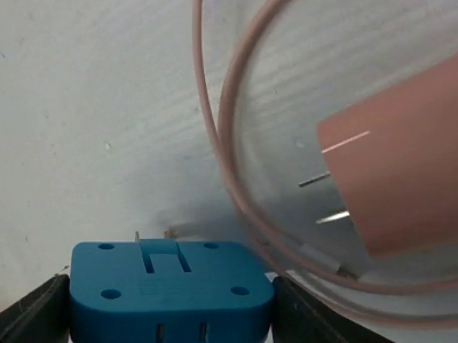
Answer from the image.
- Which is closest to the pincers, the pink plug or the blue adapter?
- The blue adapter.
